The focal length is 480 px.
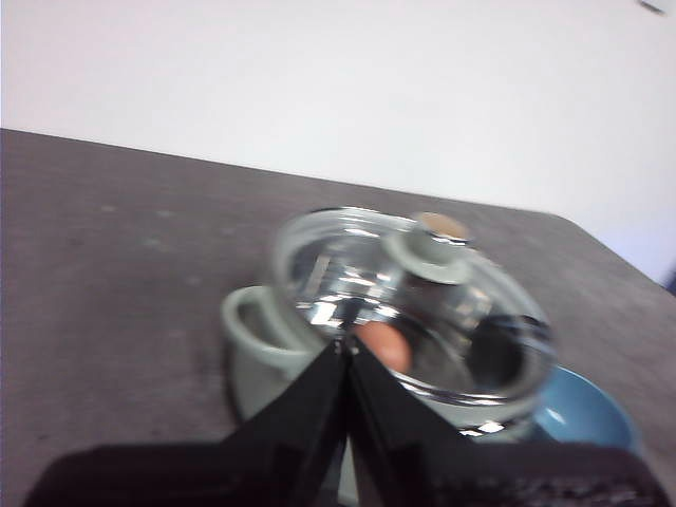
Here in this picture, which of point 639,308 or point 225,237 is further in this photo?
point 639,308

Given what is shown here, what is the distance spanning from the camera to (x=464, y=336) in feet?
1.520

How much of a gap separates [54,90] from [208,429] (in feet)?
1.843

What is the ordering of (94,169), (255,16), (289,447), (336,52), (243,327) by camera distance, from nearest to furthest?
(289,447)
(243,327)
(94,169)
(255,16)
(336,52)

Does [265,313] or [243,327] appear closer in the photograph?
[243,327]

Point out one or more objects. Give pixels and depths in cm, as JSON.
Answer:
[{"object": "egg", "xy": [382, 344], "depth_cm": 41.8}]

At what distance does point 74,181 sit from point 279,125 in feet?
1.105

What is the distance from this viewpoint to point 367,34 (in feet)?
2.562

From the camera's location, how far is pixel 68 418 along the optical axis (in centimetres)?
34.7

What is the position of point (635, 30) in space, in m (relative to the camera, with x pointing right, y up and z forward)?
(0.573, 0.444, 0.951)

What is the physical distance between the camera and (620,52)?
97.1cm

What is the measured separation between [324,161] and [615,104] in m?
0.660

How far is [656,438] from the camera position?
0.541m

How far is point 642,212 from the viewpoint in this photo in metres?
1.320

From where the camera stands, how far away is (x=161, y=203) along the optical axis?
638 mm

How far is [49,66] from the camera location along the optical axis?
2.152 ft

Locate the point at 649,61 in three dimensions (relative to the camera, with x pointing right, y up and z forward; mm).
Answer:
(637, 405, 1010)

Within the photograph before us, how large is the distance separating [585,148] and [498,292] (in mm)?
818
